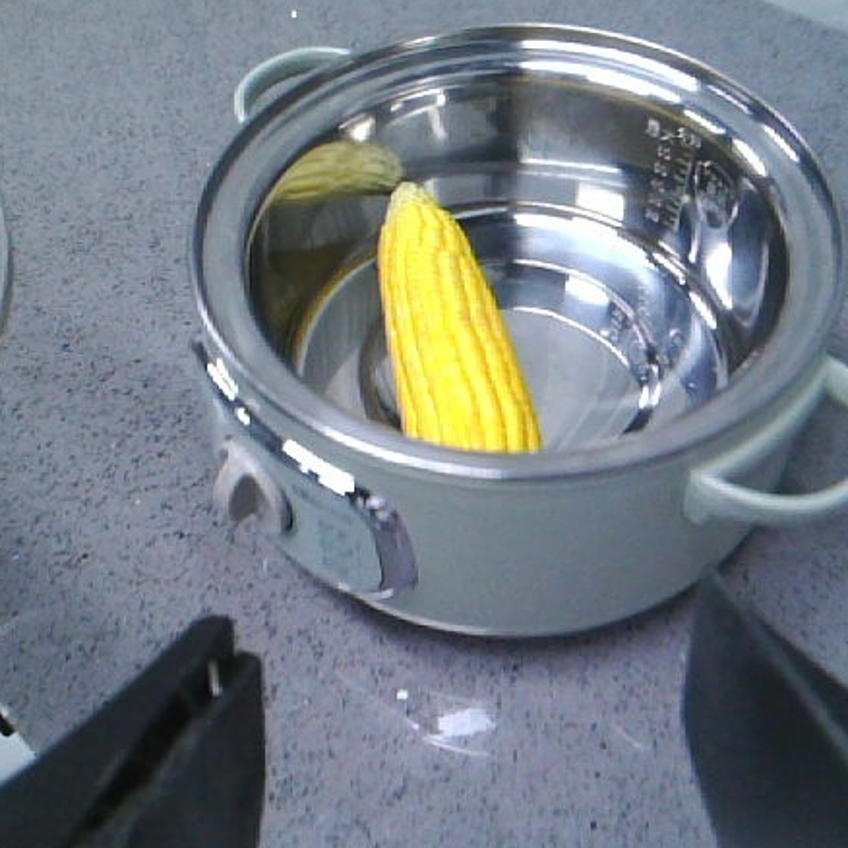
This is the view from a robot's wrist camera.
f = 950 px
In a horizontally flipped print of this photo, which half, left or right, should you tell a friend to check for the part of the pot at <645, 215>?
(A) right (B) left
B
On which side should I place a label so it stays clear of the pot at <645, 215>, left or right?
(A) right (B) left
B
